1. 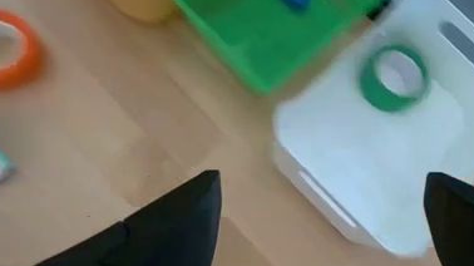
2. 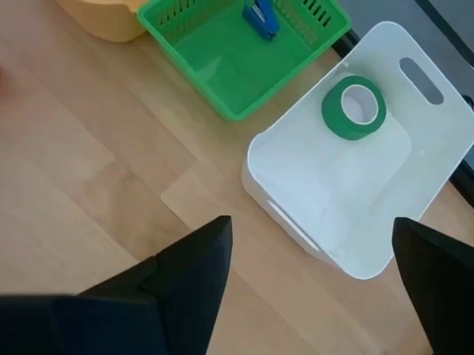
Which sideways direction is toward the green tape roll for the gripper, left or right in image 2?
right
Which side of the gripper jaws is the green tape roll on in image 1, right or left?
right
